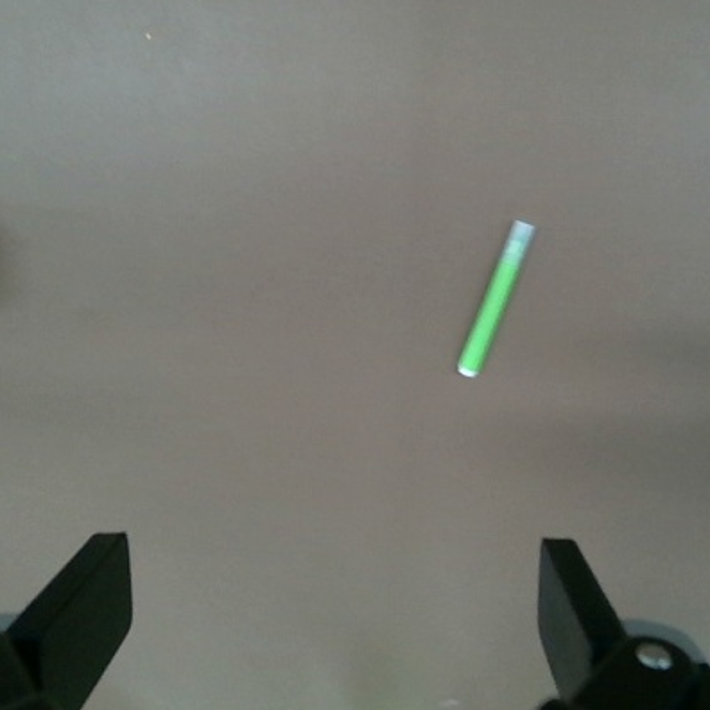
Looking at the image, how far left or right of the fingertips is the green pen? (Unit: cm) Right 10.7 cm.
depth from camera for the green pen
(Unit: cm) 55.0 cm.
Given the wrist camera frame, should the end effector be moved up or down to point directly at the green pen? Up.
